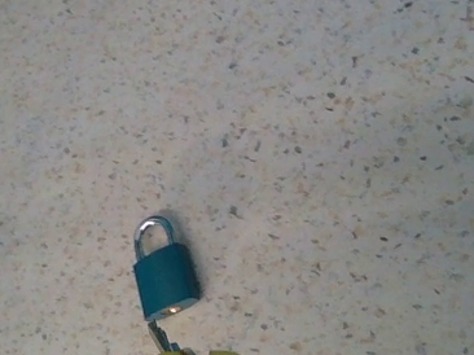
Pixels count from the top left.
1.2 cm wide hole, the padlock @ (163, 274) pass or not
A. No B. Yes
A. No

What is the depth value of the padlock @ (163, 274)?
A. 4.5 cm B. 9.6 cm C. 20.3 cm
C. 20.3 cm

